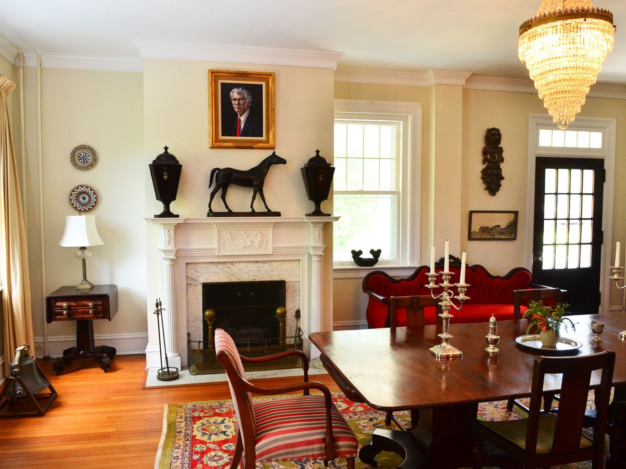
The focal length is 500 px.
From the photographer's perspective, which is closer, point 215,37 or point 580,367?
point 580,367

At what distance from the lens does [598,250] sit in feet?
19.3

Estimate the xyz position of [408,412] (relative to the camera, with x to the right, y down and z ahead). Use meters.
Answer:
(0.68, 1.26, 3.50)

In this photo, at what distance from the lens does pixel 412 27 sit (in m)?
3.91

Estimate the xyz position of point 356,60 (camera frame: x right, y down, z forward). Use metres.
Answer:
(0.42, -1.68, 4.78)

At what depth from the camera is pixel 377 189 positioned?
5.35m

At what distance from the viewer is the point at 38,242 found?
15.1ft

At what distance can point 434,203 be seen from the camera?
5272mm

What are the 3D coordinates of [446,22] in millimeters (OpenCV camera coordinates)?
(1020, -1628, 3795)

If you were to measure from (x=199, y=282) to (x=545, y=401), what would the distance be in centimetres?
288

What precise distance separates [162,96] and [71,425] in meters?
2.66

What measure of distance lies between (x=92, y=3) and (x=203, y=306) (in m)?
2.54

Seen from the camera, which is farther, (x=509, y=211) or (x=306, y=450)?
(x=509, y=211)

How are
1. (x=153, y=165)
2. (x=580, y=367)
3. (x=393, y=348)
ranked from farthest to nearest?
(x=153, y=165)
(x=393, y=348)
(x=580, y=367)

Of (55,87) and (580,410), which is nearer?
(580,410)

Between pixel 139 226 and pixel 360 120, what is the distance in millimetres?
2497

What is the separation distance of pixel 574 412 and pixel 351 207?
11.5 feet

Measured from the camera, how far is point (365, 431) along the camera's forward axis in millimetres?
3134

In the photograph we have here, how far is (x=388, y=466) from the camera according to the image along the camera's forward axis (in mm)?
2739

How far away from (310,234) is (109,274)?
1.98m

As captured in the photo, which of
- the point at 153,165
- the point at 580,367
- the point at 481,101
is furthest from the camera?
the point at 481,101

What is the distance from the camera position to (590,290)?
19.4 feet

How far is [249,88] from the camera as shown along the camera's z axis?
440 cm
